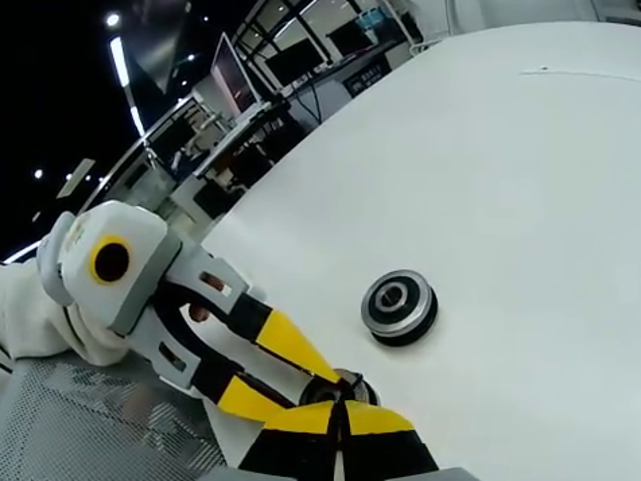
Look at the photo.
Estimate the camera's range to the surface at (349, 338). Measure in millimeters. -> approx. 174 mm
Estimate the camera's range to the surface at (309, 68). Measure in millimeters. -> approx. 2462 mm
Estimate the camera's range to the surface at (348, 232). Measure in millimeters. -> approx. 259 mm
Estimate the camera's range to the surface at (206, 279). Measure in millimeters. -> approx. 164 mm
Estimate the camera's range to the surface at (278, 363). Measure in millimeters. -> approx. 195 mm
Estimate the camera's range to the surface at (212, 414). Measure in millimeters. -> approx. 195 mm
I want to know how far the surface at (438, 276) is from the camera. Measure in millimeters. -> approx. 166 mm
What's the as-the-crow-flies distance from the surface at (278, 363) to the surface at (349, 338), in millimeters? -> approx. 61 mm
